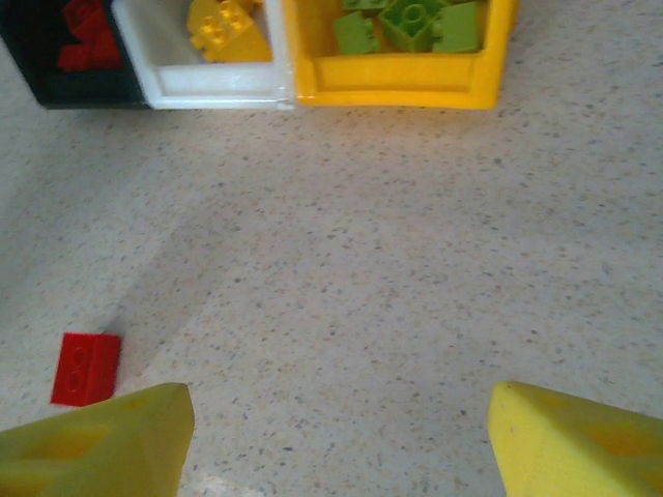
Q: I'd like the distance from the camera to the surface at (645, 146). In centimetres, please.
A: 21.8 cm
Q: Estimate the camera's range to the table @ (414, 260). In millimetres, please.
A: 242 mm
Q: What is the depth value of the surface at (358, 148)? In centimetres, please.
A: 27.1 cm
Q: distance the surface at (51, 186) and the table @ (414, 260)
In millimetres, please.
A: 326 mm
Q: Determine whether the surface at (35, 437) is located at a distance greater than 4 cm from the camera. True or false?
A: True
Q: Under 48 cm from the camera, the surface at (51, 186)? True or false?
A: True
